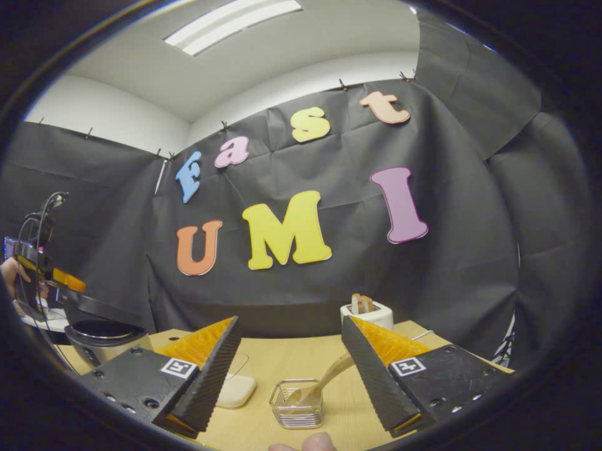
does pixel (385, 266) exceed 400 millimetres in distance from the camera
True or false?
true
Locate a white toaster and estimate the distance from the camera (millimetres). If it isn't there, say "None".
(368, 311), 504 millimetres
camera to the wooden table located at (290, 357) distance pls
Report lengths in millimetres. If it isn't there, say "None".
532 millimetres
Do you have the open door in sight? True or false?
false
